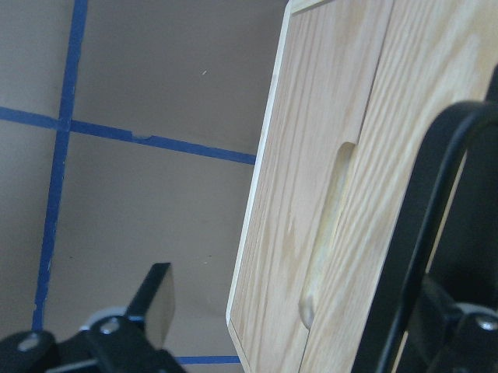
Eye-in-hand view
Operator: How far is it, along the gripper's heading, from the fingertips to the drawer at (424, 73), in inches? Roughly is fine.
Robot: About 1 in.
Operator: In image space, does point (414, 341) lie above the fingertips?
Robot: Nope.
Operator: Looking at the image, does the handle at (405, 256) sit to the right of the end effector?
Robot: Yep.
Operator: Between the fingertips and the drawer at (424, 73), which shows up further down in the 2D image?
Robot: The fingertips.
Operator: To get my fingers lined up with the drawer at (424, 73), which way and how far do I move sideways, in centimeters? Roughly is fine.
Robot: Right 7 cm.
